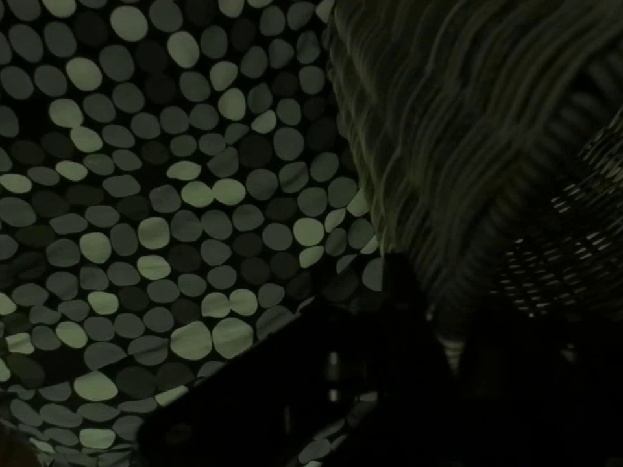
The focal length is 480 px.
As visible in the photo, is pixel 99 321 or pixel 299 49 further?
pixel 99 321

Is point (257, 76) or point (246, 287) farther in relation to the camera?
point (246, 287)

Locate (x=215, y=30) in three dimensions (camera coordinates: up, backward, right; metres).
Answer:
(0.140, -0.330, -0.065)

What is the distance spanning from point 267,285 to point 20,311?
0.764 ft

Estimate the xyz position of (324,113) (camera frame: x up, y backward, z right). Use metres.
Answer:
(0.097, -0.382, 0.010)

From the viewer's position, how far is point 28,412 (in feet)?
1.845

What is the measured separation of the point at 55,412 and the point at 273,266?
1.049 feet

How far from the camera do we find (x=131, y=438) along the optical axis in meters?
0.590

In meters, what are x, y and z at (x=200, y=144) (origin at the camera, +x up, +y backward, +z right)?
(0.070, -0.379, -0.087)

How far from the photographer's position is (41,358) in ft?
1.656

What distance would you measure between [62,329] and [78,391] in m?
0.095

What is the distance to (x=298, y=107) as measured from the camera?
374 mm

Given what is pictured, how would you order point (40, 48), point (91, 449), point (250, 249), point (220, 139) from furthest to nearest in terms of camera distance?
1. point (91, 449)
2. point (250, 249)
3. point (220, 139)
4. point (40, 48)

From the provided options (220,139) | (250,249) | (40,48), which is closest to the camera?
(40,48)

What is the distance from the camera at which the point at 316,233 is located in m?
0.452

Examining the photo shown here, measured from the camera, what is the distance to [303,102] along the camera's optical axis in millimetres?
373

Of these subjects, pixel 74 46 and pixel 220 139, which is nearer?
pixel 74 46

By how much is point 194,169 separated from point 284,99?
93 mm

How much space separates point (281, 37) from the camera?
0.340 m

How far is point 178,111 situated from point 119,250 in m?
0.146

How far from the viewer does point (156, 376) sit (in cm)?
53.1

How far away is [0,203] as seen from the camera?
38.7 cm

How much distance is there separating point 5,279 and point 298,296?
0.876 feet
